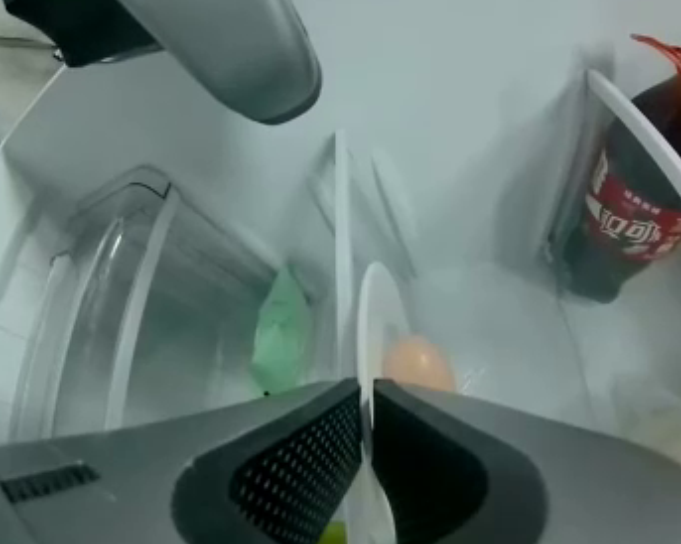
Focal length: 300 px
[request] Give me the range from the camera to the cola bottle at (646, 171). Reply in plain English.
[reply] 136 mm, roughly.
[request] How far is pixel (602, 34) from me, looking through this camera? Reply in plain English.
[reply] The depth is 122 mm.
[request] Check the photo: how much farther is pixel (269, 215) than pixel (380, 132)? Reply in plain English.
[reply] Close to 82 mm.
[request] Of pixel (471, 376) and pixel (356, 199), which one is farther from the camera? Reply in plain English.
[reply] Pixel (471, 376) is more distant.
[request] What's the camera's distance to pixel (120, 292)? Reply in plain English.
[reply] That's 200 mm.
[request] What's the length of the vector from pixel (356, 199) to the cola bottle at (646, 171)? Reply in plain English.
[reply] I'd say 236 mm.
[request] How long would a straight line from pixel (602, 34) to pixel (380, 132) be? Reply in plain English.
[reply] That's roughly 181 mm.
